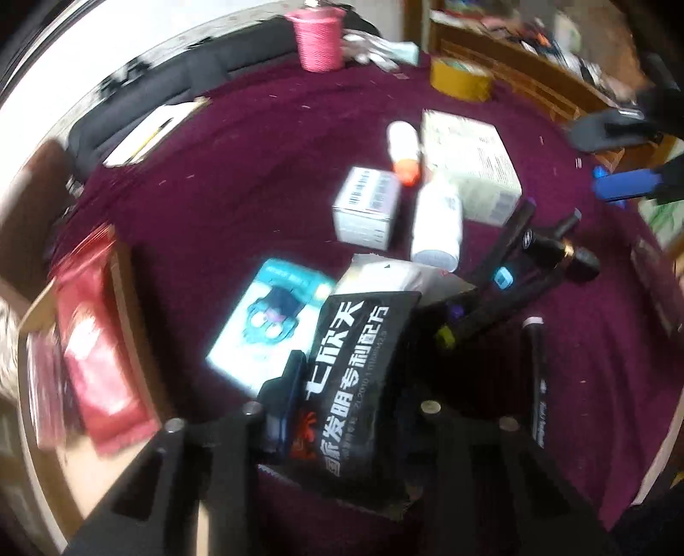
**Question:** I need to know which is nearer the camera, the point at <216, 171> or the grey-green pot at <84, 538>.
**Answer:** No grey-green pot in this image.

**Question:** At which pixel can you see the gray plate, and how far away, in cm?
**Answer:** Not in the image.

**Question:** depth of the point at <443, 243>
[cm] Digits only.
**Answer:** 15.0

**Question:** i need the depth for the pale larger box at <470, 167>
[cm] Digits only.
**Answer:** 15.8

**Question:** Can the camera see the teal card right now?
**Answer:** Yep.

